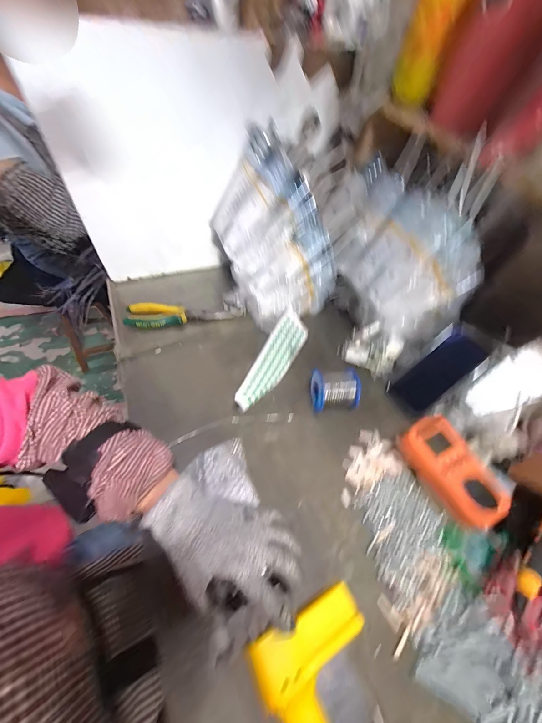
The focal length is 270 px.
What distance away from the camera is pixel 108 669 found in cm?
33.6

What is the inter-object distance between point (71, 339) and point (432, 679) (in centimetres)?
162.6

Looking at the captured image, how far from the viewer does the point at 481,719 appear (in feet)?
0.89

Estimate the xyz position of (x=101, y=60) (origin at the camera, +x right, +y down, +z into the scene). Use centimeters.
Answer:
(-27.2, -48.4, 44.0)

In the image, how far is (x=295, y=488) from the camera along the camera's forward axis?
0.38 metres

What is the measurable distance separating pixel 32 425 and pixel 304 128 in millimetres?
605

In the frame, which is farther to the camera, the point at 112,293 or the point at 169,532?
the point at 112,293

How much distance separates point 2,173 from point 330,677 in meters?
0.97

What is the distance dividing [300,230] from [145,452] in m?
0.43

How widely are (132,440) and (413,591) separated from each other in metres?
0.37

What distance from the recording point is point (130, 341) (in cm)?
49.9

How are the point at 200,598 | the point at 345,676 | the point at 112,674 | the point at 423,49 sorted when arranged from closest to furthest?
the point at 200,598 < the point at 345,676 < the point at 112,674 < the point at 423,49

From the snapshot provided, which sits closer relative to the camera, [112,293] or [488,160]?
[488,160]

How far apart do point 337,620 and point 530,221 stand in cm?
62.3

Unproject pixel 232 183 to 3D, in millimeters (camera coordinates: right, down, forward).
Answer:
(-70, -320, 494)

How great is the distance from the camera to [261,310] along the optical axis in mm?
517

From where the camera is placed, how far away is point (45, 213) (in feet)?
2.02

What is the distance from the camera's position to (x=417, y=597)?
317 millimetres

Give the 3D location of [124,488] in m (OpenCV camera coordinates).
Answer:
(-0.149, 0.130, 0.280)

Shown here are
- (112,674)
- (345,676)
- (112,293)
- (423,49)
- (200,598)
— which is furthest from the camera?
(112,293)

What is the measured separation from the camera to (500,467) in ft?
1.28

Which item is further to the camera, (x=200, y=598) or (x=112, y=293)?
(x=112, y=293)

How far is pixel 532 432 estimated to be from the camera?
368mm
